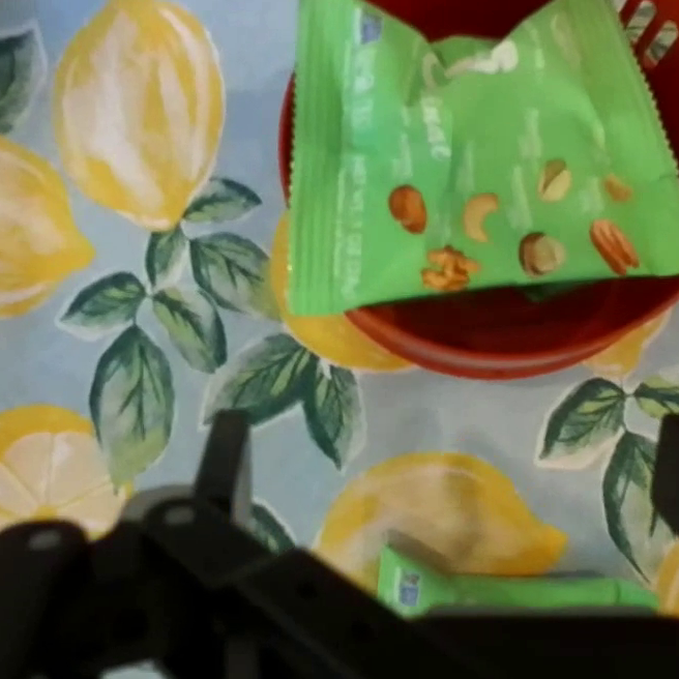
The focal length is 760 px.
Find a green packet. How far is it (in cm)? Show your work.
Location: (489, 172)
Edges: (293, 154), (672, 152)
Span in the image = √((672 - 293)² + (154 - 152)²) = 379 px
Actual span ≈ 9.9 cm
Depth = focal length × actual span / span in the image = 760 × 9.9 / 379 = 19.9 cm
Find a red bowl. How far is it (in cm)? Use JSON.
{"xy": [474, 335], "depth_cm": 24.9}
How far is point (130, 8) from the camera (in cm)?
29.2
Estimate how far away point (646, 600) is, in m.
0.24
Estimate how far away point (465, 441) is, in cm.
26.1
